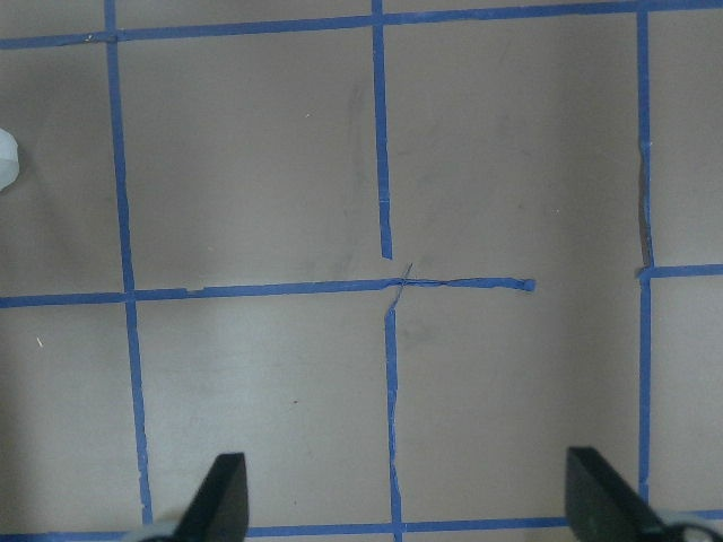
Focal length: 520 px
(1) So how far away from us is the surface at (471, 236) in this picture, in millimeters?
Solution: 485 millimeters.
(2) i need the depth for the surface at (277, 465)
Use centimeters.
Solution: 50.8 centimeters.
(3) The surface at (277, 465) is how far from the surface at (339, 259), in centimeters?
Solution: 21.0 centimeters.
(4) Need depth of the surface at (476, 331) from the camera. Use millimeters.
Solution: 493 millimeters.
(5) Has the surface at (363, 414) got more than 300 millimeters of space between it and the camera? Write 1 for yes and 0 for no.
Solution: 1
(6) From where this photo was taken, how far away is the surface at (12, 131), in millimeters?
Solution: 483 millimeters.
